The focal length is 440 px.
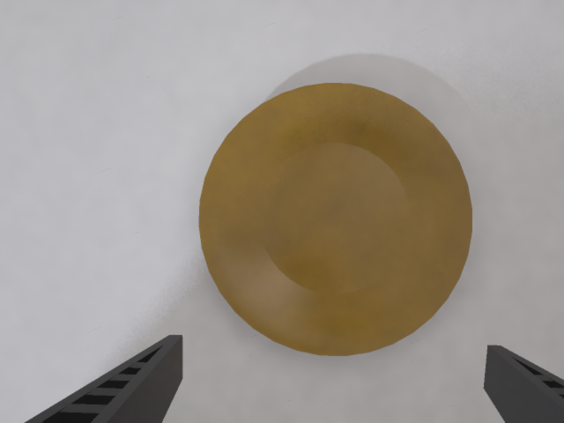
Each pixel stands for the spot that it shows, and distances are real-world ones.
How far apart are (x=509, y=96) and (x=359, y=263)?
0.230 m

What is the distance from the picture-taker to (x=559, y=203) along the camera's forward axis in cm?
42.8

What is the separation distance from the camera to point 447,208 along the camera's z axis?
16.45 inches

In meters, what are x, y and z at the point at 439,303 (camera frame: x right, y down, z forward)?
(0.147, 0.086, 0.405)

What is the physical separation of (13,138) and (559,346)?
1.902 feet

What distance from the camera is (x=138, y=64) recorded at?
0.460 meters

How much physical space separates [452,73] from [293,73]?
0.163m

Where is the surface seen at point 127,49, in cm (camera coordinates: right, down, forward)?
(-15.7, -16.5, 46.2)

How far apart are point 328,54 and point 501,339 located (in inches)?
13.16

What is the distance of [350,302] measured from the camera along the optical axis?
1.393 ft

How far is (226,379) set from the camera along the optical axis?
432 millimetres

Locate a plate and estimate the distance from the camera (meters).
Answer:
(335,219), 0.434 meters

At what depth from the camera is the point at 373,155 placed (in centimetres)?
43.7

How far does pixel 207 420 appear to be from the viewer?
430 millimetres

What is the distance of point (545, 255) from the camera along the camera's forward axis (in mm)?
425
